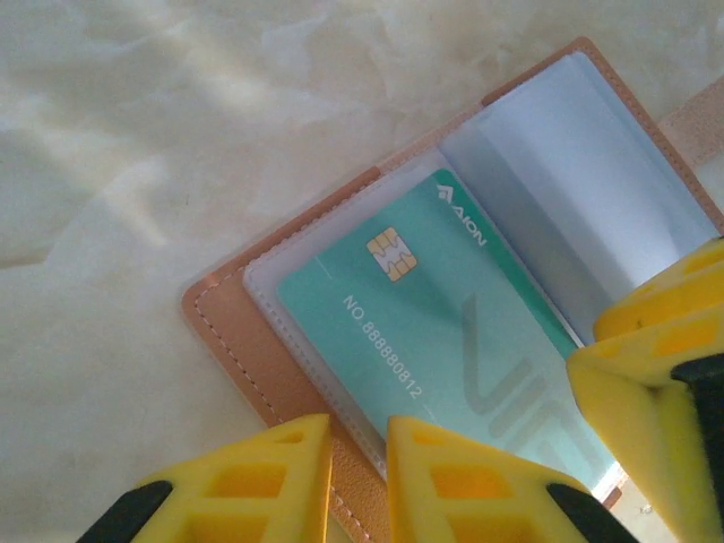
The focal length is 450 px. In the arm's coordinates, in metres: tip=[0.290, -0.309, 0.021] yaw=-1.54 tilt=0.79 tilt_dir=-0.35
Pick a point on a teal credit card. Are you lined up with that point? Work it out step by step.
Teal credit card: pixel (419, 308)
Spot straight below the gripper: (356, 437)
Gap right in the image ≈ 0.015 m
Gap up in the image ≈ 0.029 m
Image right, in the arm's axes = (cos(yaw), sin(yaw)) = (cos(-1.54), sin(-1.54)) = (0.031, -1.000)
Image up, in the arm's axes = (-sin(yaw), cos(yaw)) = (1.000, 0.031)
Move = gap right · image right + gap up · image up = 0.015 · (0.031, -1.000) + 0.029 · (1.000, 0.031) = (0.029, -0.014) m
New position = tip + move = (0.290, -0.309) + (0.029, -0.014) = (0.319, -0.323) m
Distance to move = √(0.029² + (-0.014)²) = 0.032 m
Lined up (within 0.02 m)? 0.032 ≥ 0.02, so no
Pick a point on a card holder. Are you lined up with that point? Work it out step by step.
Card holder: pixel (222, 311)
Spot straight below the gripper: (356, 437)
Gap right in the image ≈ -0.029 m
Gap up in the image ≈ 0.026 m
Image right, in the arm's axes = (cos(yaw), sin(yaw)) = (cos(-1.54), sin(-1.54)) = (0.031, -1.000)
Image up, in the arm's axes = (-sin(yaw), cos(yaw)) = (1.000, 0.031)
Move = gap right · image right + gap up · image up = -0.029 · (0.031, -1.000) + 0.026 · (1.000, 0.031) = (0.025, 0.030) m
New position = tip + move = (0.290, -0.309) + (0.025, 0.030) = (0.315, -0.279) m
Distance to move = √(0.025² + 0.030²) = 0.039 m
Lined up (within 0.02 m)? 0.039 ≥ 0.02, so no
